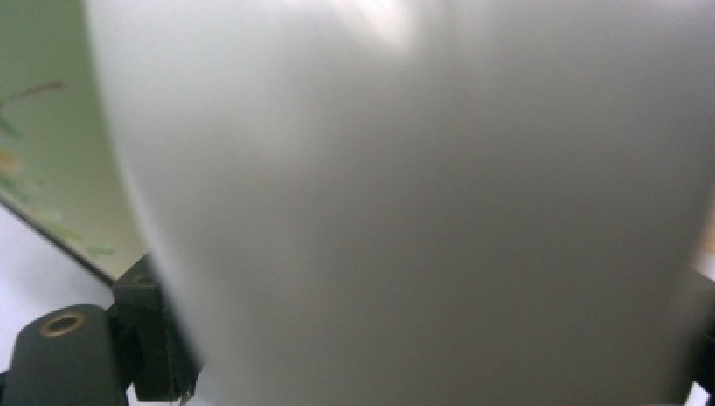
From the lens, pixel [27, 310] is about 22.3 cm away.
Pixel [112, 221] and pixel [138, 249] sit about 1.3 cm from each other.
Relative to the camera, pixel [48, 298] sits at a depth of 22.7 cm.
The z-distance from the camera to pixel [112, 221] is 8.8 cm.
